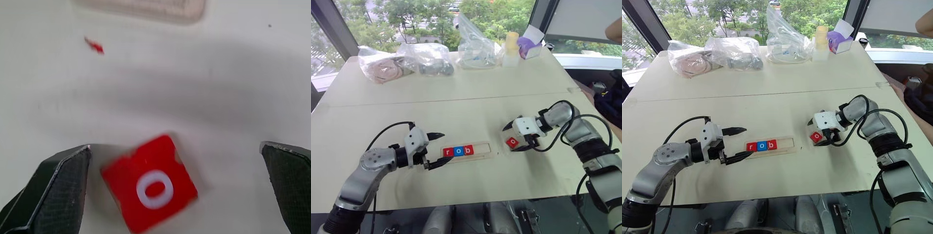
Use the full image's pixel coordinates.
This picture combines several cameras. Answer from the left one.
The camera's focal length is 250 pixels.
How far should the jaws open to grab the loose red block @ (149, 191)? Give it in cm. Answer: 3 centimeters wide.
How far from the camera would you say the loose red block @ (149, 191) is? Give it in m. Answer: Roughly 0.10 meters from the viewpoint.
